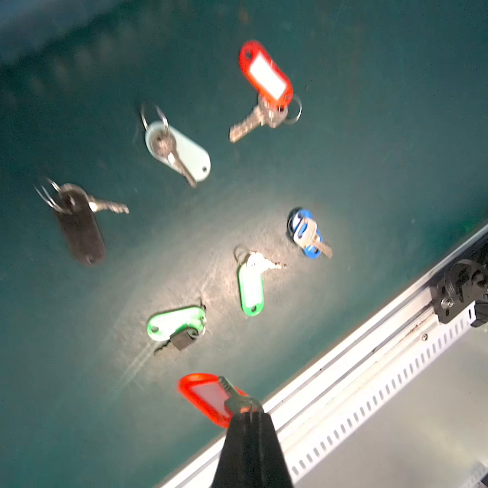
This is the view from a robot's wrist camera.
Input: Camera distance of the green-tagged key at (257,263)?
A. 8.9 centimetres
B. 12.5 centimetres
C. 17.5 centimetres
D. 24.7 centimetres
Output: D. 24.7 centimetres
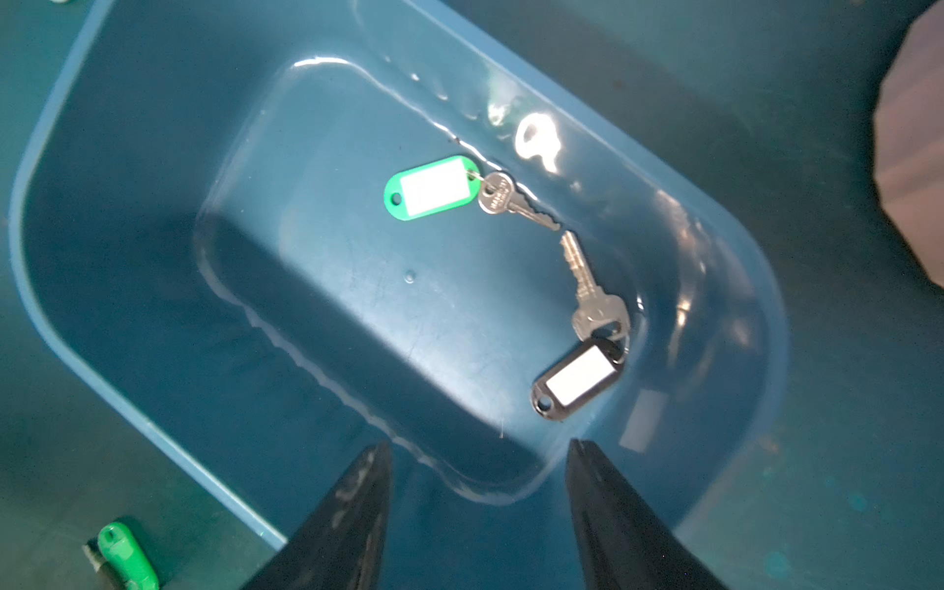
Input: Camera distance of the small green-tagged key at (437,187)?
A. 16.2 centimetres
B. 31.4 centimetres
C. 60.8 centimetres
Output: A. 16.2 centimetres
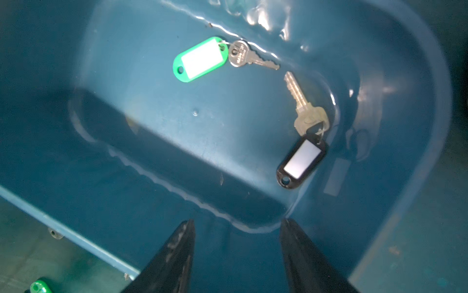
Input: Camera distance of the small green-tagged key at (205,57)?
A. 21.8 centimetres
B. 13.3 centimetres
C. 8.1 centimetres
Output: B. 13.3 centimetres
